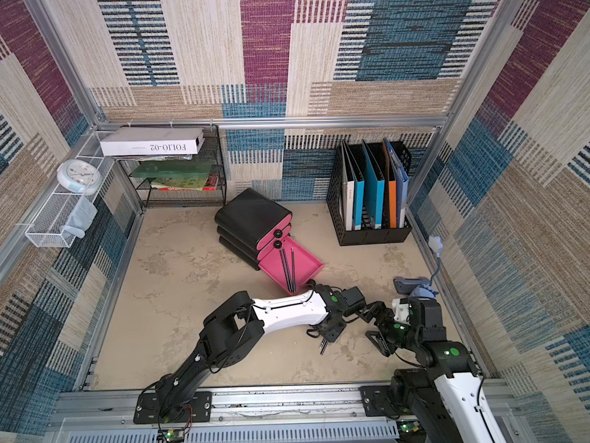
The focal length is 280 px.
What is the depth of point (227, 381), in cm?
79.1
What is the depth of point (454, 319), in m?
0.916
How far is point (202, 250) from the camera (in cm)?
108.4
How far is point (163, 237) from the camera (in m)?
1.137
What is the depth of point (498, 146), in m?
0.780
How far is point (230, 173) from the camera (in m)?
1.150
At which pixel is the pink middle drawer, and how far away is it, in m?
(268, 247), 0.949 m
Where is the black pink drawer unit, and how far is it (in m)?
(259, 237), 0.884 m
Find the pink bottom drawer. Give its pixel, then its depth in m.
(306, 264), 1.019 m
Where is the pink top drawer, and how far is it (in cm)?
(277, 228), 92.4 cm
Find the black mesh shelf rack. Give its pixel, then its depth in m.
(198, 179), 1.043 m
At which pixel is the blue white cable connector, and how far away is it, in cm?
(435, 243), 79.9 cm
